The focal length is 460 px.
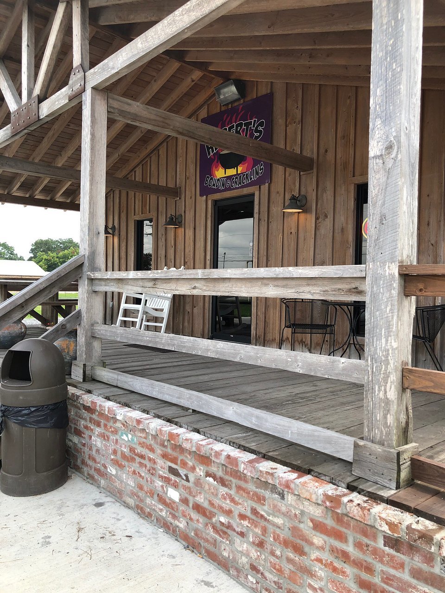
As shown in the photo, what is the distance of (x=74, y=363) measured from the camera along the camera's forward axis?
3623 millimetres

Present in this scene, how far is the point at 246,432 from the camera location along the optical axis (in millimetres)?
2365

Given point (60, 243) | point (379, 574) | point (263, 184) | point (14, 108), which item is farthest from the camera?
point (60, 243)

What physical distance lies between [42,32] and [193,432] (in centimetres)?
480

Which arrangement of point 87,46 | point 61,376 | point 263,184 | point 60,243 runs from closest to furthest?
point 61,376, point 87,46, point 263,184, point 60,243

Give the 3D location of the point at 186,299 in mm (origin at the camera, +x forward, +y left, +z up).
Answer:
(6770, 528, -37)

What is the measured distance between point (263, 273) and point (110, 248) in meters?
6.59

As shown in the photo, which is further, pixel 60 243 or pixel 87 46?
pixel 60 243

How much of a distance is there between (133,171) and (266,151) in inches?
158

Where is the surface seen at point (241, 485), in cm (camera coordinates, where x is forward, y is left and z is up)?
(210, -9, -86)

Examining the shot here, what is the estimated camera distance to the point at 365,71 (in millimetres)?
3945

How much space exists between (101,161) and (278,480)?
2696mm

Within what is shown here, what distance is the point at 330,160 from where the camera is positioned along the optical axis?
16.4 feet

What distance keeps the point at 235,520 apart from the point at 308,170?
12.9 feet

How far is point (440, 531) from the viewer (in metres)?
1.44

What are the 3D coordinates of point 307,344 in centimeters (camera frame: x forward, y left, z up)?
(523, -97, -55)

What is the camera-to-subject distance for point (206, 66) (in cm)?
568

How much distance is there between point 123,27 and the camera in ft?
15.9

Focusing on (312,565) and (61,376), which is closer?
(312,565)

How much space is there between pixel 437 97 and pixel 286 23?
161 centimetres

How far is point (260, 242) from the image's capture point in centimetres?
570

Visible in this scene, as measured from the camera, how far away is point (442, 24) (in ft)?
8.71

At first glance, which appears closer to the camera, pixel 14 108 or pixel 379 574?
pixel 379 574
